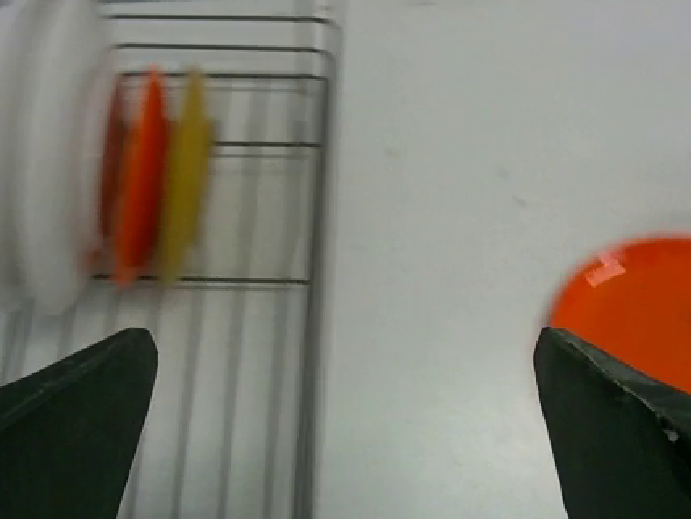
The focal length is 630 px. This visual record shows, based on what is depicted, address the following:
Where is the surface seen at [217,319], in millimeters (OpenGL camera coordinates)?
(-93, -44, -462)

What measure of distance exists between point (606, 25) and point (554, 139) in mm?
123

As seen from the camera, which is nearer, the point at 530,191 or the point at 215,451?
the point at 215,451

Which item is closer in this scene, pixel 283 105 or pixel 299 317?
pixel 299 317

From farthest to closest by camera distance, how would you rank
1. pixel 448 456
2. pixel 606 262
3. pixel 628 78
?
1. pixel 628 78
2. pixel 606 262
3. pixel 448 456

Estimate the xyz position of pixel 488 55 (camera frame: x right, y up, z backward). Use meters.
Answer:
(0.120, 0.170, -0.527)

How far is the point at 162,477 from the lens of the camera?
0.428 meters

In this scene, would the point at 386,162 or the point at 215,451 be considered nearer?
the point at 215,451

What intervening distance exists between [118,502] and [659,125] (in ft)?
1.654

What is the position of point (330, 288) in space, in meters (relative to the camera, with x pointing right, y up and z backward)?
(-0.011, -0.022, -0.468)

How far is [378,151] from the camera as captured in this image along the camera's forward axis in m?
0.502

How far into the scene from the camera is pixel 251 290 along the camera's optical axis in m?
0.468

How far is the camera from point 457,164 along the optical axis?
1.628 ft

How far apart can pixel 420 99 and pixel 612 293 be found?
0.214m

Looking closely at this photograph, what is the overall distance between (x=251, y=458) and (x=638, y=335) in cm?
28.5

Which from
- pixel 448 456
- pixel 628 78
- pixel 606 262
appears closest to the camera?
pixel 448 456

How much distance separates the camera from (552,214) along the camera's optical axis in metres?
0.480

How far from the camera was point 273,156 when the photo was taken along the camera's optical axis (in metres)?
0.502

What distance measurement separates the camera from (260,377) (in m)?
0.448

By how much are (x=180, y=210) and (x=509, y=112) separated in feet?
0.905

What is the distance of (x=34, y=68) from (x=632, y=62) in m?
0.451

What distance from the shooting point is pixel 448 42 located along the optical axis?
0.532m

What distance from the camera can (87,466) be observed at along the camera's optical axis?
11.6 centimetres
